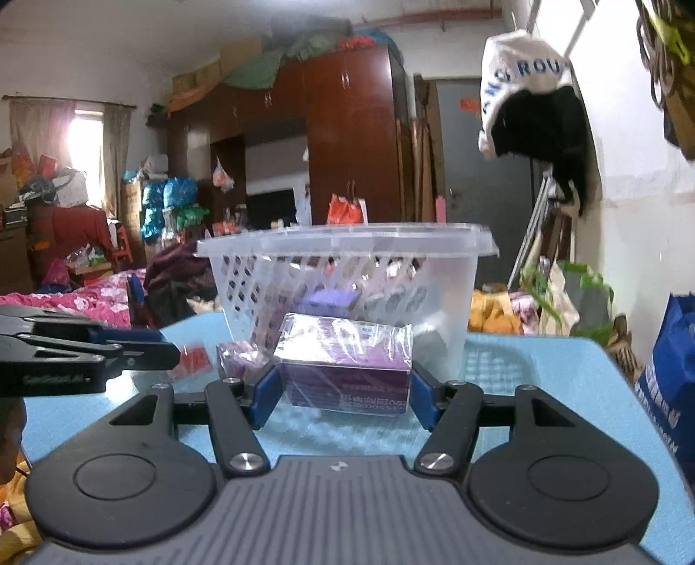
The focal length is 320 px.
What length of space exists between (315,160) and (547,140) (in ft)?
6.438

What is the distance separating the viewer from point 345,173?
2.506m

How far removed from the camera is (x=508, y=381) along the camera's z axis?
25.3 centimetres

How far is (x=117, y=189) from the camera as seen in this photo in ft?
9.864

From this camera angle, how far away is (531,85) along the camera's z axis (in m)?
0.988

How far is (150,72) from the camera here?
2998 millimetres

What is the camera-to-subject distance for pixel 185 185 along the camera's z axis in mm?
2959

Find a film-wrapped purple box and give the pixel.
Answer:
(348, 370)

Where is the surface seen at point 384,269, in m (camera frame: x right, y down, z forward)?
(0.029, -0.015, 0.234)

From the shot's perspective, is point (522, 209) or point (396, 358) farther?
point (522, 209)

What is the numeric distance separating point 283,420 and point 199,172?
353.4 cm

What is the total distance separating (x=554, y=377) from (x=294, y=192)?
317.9 cm

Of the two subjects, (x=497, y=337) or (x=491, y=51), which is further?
(x=491, y=51)

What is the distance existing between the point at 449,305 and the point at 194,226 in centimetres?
324.3

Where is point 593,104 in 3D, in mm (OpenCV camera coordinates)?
(958, -709, 806)

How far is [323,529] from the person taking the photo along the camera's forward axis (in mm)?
41

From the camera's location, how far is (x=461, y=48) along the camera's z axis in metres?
2.288

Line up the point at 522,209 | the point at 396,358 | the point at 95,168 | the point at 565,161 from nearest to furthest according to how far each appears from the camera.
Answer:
the point at 396,358, the point at 565,161, the point at 522,209, the point at 95,168
